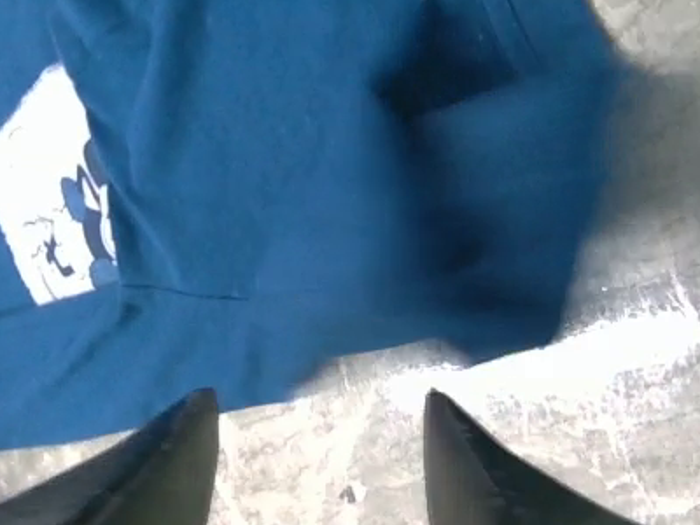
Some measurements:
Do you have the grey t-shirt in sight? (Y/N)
N
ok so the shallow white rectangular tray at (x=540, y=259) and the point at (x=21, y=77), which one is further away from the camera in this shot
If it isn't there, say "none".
none
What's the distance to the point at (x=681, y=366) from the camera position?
about 20.0 cm
